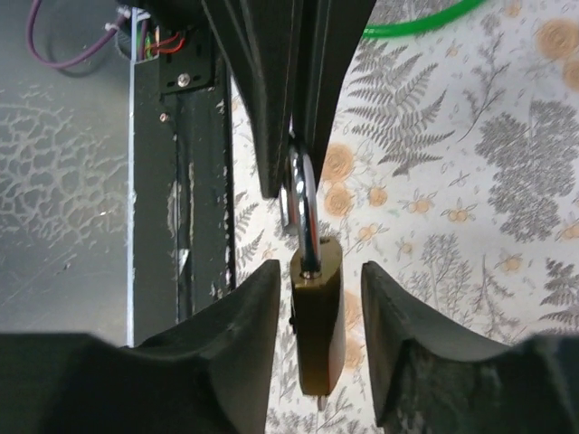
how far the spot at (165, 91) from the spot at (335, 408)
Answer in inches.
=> Somewhere around 15.6 in.
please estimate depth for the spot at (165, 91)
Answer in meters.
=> 0.476 m or so.
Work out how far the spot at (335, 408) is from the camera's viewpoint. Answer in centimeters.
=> Close to 36.4 cm.
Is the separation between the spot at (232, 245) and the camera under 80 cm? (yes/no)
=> Yes.
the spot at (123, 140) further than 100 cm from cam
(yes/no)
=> No.
